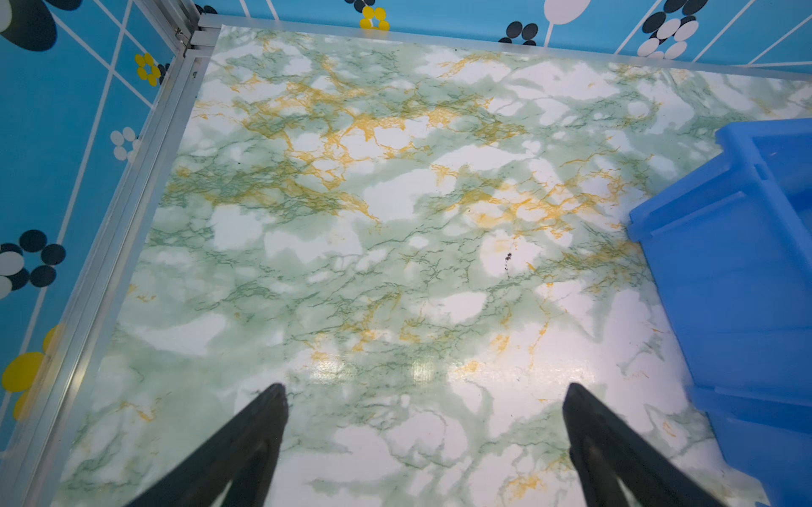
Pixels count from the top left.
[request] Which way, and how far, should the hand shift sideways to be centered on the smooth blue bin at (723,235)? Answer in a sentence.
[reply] The off-center distance of the smooth blue bin at (723,235) from the gripper centerline is 226 mm to the right.
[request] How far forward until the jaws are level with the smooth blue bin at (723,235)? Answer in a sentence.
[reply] Looking down the gripper's axis, the fingertips are behind the smooth blue bin at (723,235) by 124 mm.
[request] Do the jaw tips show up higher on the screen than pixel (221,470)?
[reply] Yes.
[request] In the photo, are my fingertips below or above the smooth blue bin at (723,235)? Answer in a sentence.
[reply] In the photo, the fingertips are below the smooth blue bin at (723,235).
